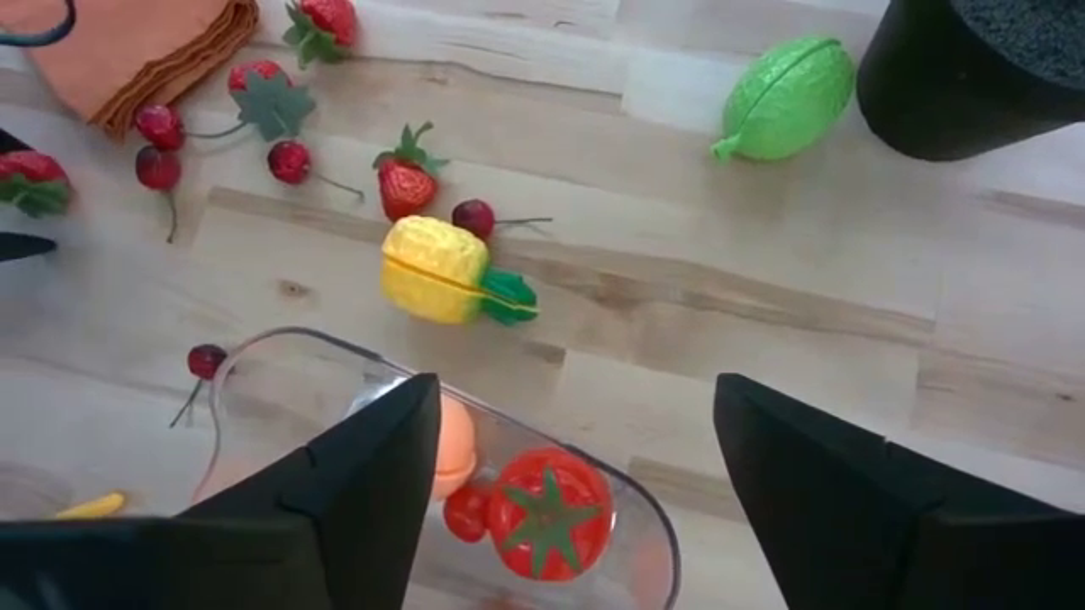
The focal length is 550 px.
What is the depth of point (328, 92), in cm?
32.2
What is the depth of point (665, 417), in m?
0.277
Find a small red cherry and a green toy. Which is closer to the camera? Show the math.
Small red cherry: pixel (289, 158), depth ≈ 29.9 cm
Green toy: pixel (789, 99), depth ≈ 25.3 cm
Comparison: 25.3 < 29.9
Closer: green toy
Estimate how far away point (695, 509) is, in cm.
26.9
